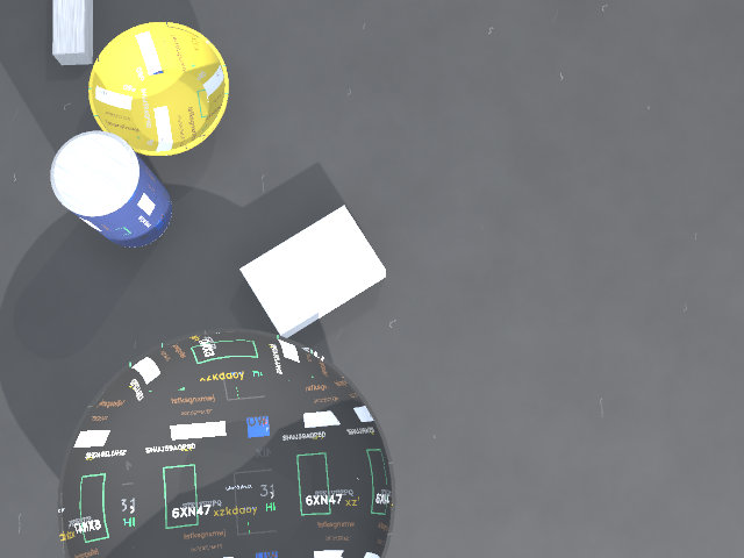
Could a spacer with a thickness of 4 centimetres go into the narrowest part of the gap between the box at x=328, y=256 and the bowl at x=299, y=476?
no
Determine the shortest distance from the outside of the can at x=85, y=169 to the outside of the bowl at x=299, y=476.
10 centimetres
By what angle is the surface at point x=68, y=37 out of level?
0°
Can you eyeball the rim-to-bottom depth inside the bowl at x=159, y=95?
4 centimetres
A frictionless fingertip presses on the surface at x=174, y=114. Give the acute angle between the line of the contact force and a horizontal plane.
90°
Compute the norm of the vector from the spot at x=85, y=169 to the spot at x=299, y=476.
30 centimetres
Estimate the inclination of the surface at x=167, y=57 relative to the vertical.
35°
